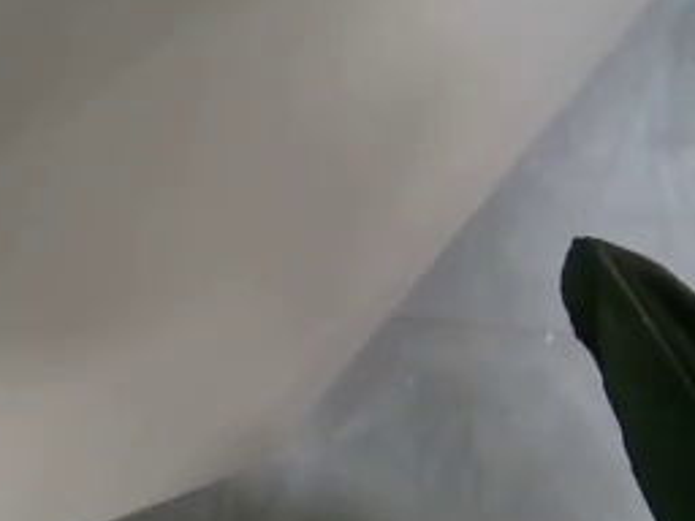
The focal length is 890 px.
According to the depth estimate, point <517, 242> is 25.5 inches from the camera.
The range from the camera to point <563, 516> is 24.1 inches.
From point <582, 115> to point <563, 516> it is 10.6 inches.
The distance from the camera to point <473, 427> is 24.9 inches.
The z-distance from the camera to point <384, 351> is 25.8 inches.
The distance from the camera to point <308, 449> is 25.7 inches.
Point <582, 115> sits 25.6 inches from the camera.
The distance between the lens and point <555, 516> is 24.1 inches.
